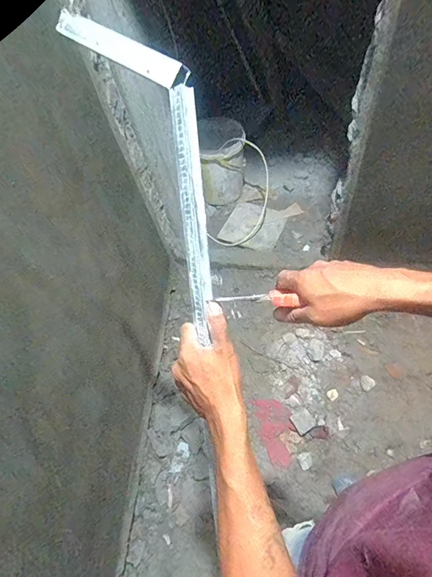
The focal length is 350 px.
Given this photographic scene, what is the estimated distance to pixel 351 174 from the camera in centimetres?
125.8

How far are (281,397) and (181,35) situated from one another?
204.9 cm

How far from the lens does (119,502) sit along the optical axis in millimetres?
1199

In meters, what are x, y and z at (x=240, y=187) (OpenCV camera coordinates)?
(0.153, -0.615, 2.219)

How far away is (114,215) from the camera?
3.625ft

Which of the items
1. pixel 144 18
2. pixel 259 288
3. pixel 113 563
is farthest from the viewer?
pixel 144 18

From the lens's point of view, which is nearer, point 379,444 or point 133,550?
point 133,550

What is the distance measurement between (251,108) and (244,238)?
806mm

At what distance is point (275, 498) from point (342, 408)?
430 millimetres

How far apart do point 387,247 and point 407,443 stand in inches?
29.91

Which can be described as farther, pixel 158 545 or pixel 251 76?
pixel 251 76

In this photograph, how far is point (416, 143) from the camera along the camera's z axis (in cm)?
109.0

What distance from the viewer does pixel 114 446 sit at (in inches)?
47.83

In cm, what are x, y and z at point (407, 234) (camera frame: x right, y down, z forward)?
(72.5, -20.3, 133.4)

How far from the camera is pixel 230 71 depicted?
7.185 ft

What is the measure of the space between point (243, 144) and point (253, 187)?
0.309 meters

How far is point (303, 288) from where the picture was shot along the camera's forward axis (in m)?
0.380

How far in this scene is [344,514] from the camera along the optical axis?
17.35 inches

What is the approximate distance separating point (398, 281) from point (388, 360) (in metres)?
1.316

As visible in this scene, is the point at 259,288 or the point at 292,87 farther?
the point at 292,87

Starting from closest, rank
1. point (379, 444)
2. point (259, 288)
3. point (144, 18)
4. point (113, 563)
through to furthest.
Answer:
point (113, 563), point (379, 444), point (259, 288), point (144, 18)

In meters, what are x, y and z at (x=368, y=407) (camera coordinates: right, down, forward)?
(0.610, 0.477, 1.372)

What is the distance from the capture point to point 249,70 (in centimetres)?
216.8
